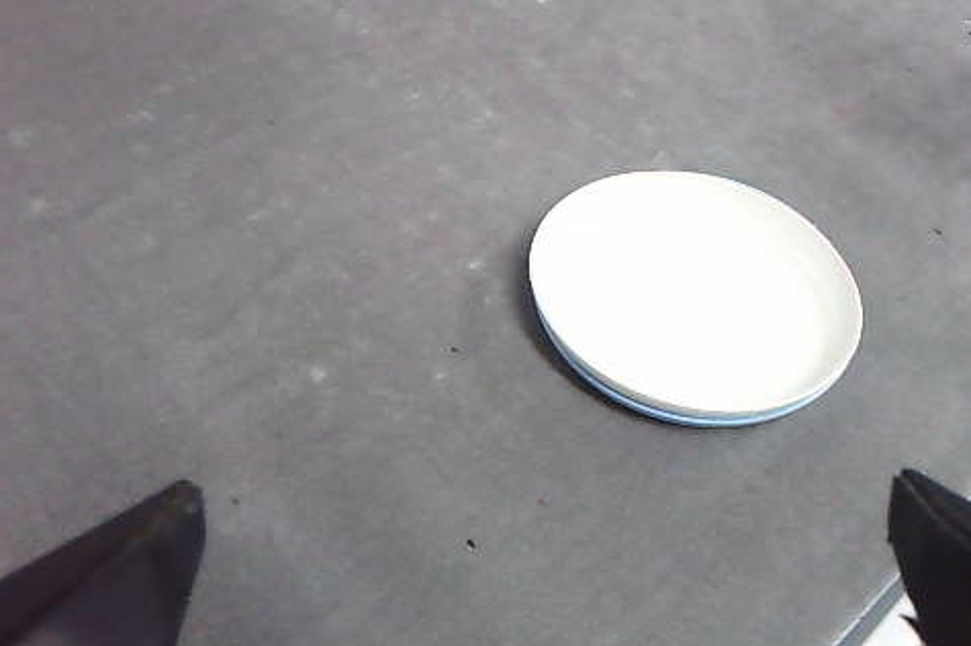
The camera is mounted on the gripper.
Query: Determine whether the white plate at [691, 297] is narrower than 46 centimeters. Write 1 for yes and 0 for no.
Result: 1
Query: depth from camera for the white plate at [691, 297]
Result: Roughly 57.8 centimeters.
